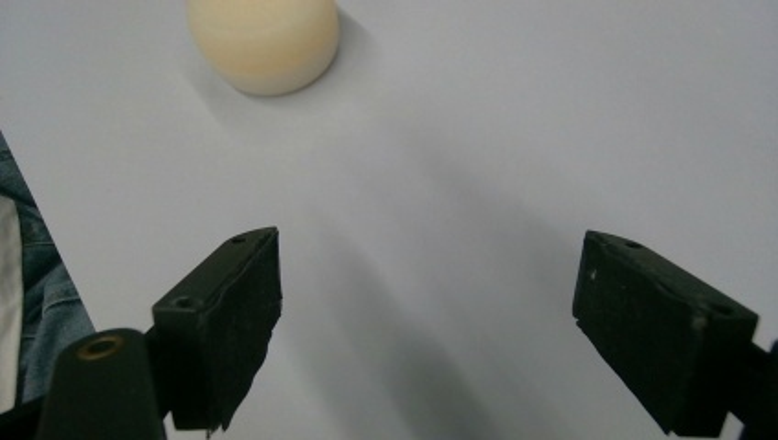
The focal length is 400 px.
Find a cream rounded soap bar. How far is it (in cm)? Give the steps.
Position in the image: (266, 41)
Opposite edges: (199, 47), (336, 47)
Size in pixels = 336 - 199 = 137 px
Actual size: about 5.8 cm
Distance = focal length * actual size / size in pixels = 400 * 5.8 / 137 = 16.9 cm
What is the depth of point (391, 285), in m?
0.15
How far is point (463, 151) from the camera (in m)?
0.17
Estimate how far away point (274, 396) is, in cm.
13.7
